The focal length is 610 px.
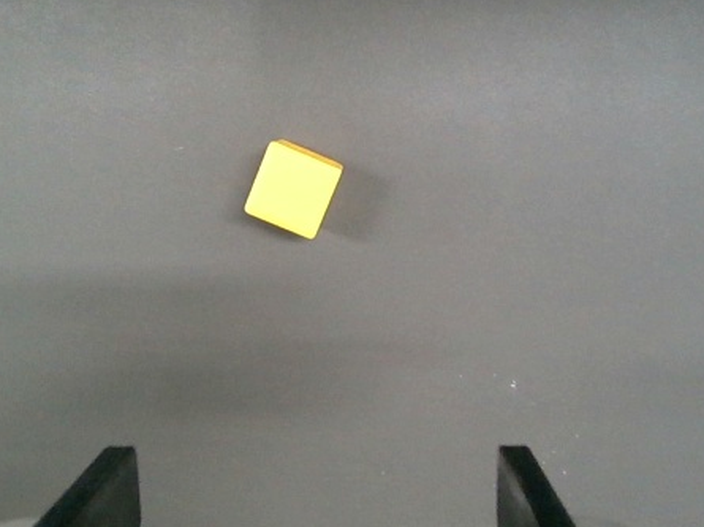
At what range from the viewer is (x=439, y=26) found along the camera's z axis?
424 millimetres

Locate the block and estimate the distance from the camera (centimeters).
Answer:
(293, 189), 40.0 centimeters

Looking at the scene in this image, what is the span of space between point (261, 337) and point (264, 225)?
0.087m

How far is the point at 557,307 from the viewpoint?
0.466m

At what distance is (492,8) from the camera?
421 millimetres

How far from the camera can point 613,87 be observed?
432mm

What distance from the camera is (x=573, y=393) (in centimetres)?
48.1

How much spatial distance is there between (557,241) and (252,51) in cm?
26.1

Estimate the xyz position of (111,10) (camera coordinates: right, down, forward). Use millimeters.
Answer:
(-168, -177, 420)

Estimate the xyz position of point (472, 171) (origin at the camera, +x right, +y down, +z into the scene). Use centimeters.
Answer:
(8.7, -6.7, 44.4)

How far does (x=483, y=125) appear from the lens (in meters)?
0.438

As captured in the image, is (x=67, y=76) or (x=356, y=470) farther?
(x=356, y=470)

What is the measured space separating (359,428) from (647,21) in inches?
14.40

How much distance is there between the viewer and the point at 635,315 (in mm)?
468

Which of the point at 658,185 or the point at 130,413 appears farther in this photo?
the point at 130,413

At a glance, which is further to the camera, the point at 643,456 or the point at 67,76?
the point at 643,456

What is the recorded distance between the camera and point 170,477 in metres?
0.495

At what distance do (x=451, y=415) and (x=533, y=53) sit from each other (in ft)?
0.912
